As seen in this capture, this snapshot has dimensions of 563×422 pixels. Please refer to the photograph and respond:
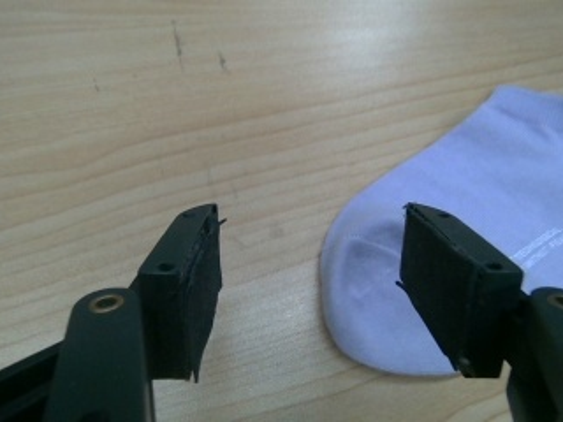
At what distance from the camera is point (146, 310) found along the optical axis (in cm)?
6.9

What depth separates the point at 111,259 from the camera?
0.467ft

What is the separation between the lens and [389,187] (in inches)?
6.53

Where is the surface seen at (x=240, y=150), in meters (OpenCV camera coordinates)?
(-0.019, -0.027, 0.172)

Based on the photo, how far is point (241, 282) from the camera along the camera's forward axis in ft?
0.468

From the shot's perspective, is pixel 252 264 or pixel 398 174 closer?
pixel 252 264

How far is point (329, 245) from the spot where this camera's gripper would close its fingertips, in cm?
4.0

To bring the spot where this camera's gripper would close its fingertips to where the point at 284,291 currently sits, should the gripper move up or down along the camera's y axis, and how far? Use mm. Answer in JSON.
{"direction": "down", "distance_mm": 22}

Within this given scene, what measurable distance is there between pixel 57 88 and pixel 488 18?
0.820 ft

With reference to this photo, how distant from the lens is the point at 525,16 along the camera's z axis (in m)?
0.242

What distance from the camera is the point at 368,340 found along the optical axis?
132 millimetres

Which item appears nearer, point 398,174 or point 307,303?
point 307,303

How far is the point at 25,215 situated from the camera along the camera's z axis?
147 millimetres

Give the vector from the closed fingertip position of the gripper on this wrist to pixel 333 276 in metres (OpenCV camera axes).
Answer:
(0.012, 0.017, 0.029)

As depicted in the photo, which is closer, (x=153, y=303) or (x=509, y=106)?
(x=153, y=303)

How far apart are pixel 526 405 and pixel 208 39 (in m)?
0.205

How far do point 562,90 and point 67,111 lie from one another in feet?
0.840

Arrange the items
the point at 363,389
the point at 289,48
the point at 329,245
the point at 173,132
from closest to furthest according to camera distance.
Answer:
the point at 363,389
the point at 329,245
the point at 173,132
the point at 289,48

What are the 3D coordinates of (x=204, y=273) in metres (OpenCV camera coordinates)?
(-0.017, 0.014, 0.085)

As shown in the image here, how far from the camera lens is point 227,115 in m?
0.181

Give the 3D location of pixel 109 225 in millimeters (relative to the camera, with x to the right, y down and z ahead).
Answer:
(-68, 6, 149)

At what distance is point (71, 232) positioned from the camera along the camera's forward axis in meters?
0.146

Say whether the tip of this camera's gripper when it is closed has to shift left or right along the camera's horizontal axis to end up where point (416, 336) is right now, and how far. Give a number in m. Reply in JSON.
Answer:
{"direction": "right", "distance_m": 0.040}

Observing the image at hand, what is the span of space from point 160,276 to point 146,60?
0.161 meters

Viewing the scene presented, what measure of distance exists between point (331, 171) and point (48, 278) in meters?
0.120

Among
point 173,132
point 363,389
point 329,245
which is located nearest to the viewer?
point 363,389

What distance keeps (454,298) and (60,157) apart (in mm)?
160
